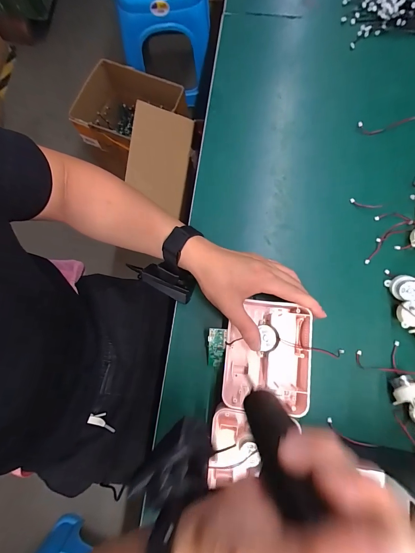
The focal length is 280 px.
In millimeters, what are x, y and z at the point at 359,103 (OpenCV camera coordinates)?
(235, -269, 436)

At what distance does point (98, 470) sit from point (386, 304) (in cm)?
50.3

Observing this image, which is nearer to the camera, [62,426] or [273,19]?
[62,426]

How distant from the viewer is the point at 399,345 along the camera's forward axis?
1.181ft

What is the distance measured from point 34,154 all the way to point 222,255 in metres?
0.247

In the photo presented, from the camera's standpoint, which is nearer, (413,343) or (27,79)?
(413,343)

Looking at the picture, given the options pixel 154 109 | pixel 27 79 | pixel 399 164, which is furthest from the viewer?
pixel 27 79

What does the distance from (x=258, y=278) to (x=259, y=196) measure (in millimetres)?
156

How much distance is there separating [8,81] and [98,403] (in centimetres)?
158.9

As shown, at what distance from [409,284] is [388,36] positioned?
0.414 m

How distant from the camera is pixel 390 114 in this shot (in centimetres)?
42.5

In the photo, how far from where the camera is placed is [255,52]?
48.3 centimetres

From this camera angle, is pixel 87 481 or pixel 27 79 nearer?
pixel 87 481

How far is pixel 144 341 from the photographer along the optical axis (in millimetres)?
459

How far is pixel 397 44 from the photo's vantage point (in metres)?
0.451

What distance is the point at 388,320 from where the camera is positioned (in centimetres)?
37.0

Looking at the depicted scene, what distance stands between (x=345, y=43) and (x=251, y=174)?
0.903ft

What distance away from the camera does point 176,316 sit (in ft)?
1.283

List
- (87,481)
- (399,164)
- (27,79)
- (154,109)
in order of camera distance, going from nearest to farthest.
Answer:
(399,164) → (87,481) → (154,109) → (27,79)

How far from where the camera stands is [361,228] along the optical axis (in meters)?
0.394

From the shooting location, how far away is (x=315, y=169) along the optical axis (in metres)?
0.416

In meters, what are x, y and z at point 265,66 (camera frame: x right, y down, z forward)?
(0.100, -0.362, 0.483)

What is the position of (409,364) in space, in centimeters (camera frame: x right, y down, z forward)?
(25.1, 10.9, 35.1)
